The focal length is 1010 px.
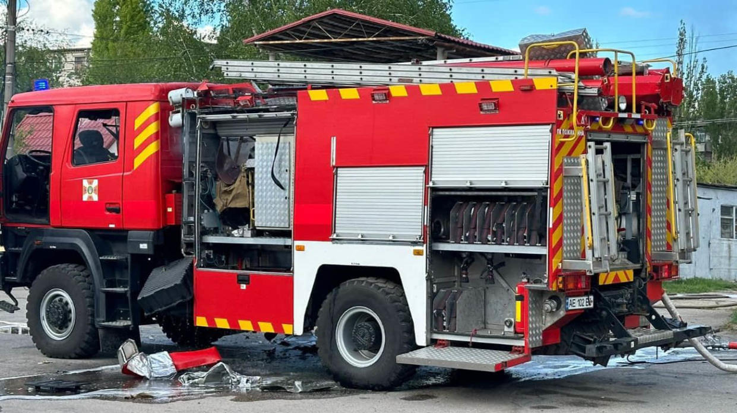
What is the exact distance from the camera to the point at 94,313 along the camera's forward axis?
1099cm

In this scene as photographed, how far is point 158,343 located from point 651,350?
19.7ft

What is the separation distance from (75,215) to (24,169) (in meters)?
1.10

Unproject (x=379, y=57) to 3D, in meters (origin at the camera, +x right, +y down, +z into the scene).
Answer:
(0.21, -2.80, 18.97)

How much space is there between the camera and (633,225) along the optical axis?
923 centimetres

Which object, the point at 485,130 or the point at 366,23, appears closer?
the point at 485,130

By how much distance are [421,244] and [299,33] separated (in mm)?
12968

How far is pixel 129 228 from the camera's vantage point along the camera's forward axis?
35.2 feet

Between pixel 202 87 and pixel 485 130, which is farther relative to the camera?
pixel 202 87

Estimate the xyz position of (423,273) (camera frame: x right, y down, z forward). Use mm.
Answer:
(472, 577, 8703)

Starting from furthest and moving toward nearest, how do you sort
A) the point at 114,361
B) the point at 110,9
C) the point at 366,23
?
the point at 110,9
the point at 366,23
the point at 114,361

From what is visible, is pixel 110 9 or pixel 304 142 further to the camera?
pixel 110 9

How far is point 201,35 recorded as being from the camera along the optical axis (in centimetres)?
3781

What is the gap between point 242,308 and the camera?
9.95 m

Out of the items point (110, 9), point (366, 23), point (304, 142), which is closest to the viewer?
point (304, 142)

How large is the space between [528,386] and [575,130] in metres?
2.61

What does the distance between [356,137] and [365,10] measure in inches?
933

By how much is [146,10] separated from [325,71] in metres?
32.4

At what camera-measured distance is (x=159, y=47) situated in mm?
38000

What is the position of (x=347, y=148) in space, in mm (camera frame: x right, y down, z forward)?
(-190, -530, 9219)

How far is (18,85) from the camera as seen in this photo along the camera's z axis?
46.2 metres

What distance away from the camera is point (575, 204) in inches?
323

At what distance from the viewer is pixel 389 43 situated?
18.6 m
